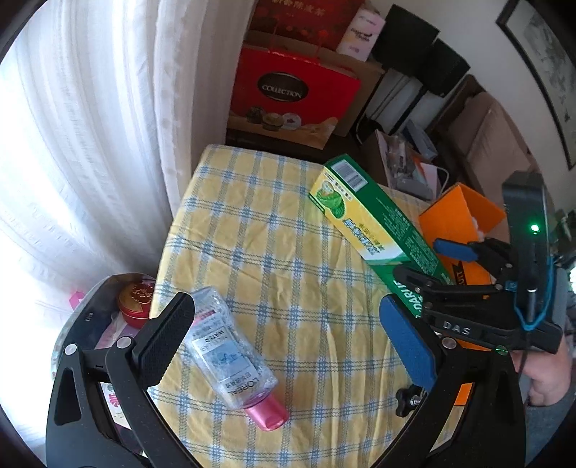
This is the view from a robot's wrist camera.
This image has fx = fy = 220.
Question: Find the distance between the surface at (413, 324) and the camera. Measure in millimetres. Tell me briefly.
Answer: It's 73 mm away.

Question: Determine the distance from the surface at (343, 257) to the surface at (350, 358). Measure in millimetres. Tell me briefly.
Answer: About 105 mm.

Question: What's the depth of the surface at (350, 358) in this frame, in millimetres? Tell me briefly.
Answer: The camera is 182 mm from the surface at (350, 358).

